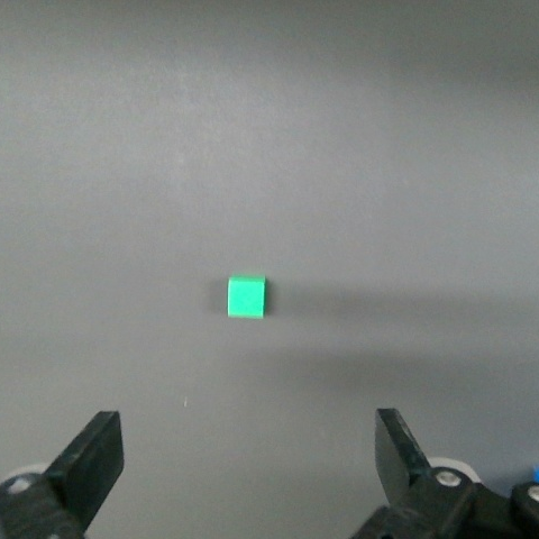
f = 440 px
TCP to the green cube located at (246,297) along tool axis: 28.2 cm
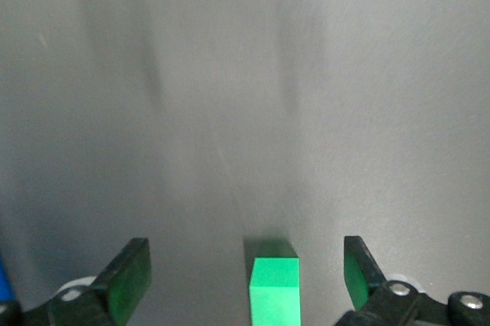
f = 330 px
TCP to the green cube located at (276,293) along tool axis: 5.8 cm
